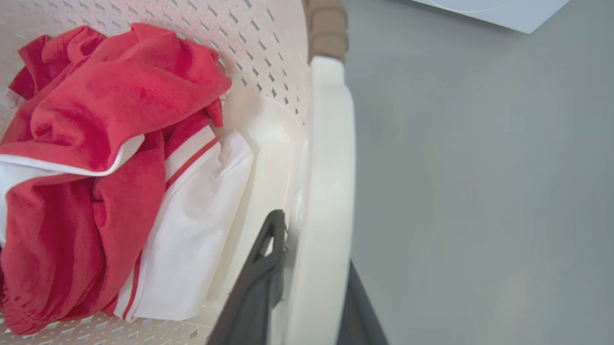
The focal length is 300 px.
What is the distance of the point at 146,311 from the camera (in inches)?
6.71

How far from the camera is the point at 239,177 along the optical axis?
0.586ft

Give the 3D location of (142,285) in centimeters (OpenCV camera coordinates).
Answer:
(-9.6, 6.6, 16.5)

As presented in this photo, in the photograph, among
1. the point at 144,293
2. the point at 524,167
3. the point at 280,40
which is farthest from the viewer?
the point at 524,167

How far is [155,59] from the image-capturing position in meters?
0.15

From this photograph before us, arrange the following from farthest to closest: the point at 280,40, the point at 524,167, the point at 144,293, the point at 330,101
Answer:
the point at 524,167 → the point at 144,293 → the point at 280,40 → the point at 330,101

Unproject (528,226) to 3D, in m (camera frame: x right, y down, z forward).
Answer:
(0.165, 0.040, 0.224)

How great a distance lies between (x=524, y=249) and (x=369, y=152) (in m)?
0.13

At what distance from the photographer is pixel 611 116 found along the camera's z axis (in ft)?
0.74

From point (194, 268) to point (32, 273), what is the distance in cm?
7.7

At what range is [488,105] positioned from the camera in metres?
0.23

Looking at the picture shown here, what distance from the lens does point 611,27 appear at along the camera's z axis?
224mm

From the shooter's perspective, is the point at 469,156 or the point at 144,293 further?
the point at 469,156

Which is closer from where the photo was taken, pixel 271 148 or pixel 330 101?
pixel 330 101

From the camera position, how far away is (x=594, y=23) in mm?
225

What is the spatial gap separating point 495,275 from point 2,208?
30.7cm

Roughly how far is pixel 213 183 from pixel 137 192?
0.04 m

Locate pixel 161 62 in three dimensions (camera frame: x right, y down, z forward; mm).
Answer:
(-78, -59, 151)

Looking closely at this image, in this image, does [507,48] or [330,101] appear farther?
[507,48]

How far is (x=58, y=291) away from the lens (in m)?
0.14

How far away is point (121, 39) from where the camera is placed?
154 millimetres

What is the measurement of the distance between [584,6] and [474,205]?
0.18 metres

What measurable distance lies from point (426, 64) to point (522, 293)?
18.8 centimetres
